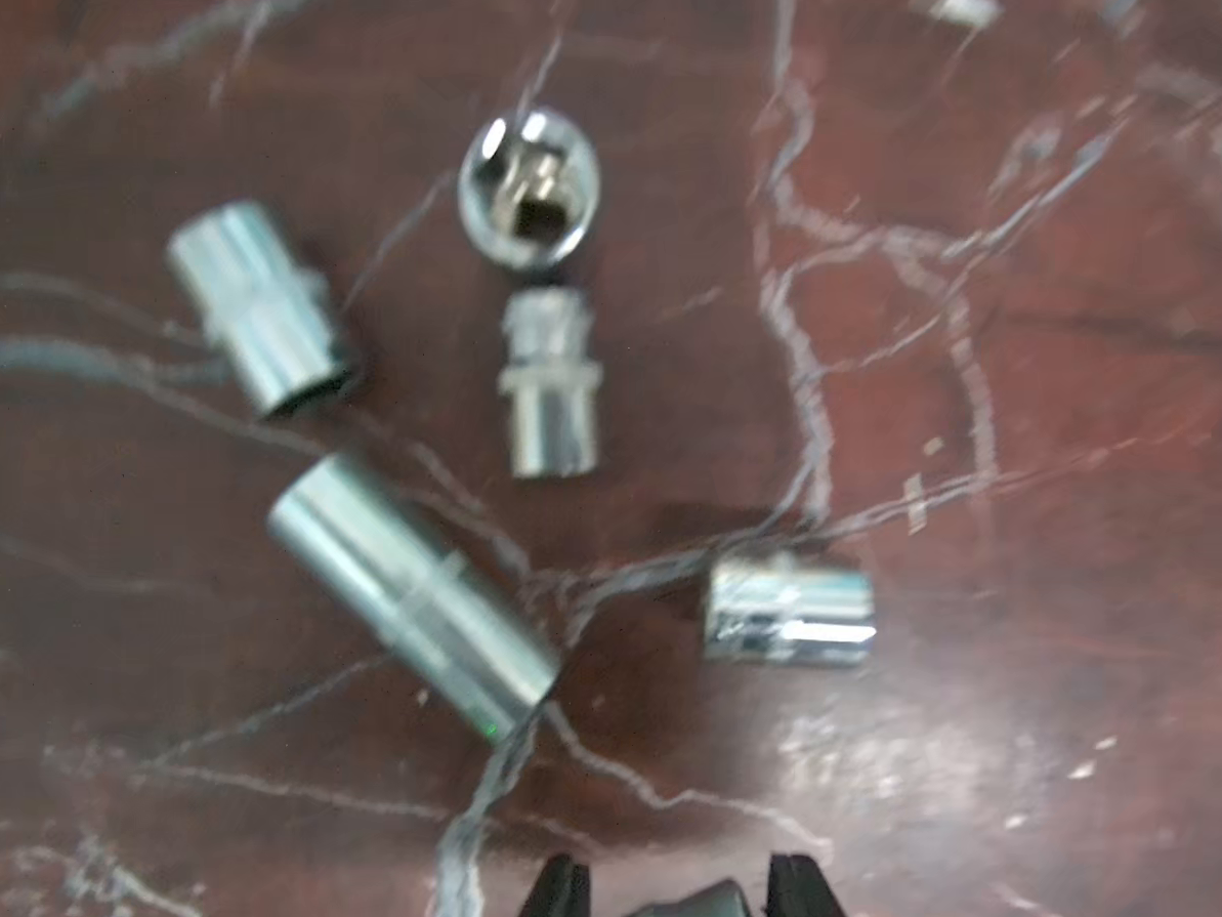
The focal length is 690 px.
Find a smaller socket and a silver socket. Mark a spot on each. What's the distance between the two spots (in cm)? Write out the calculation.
Smaller socket: pixel (551, 377), depth: about 10.3 cm
Silver socket: pixel (374, 552), depth: about 10.3 cm
Gap across the image: about 3.6 cm
Depth gap = 10.3 - 10.3 = 0.0 cm
Straight-line distance = sqrt(gap across the image^2 + depth gap^2) = sqrt(3.6^2 + 0.0^2) = 3.6 cm
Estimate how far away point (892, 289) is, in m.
0.12
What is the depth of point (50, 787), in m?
0.12
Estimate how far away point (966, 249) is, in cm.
12.1
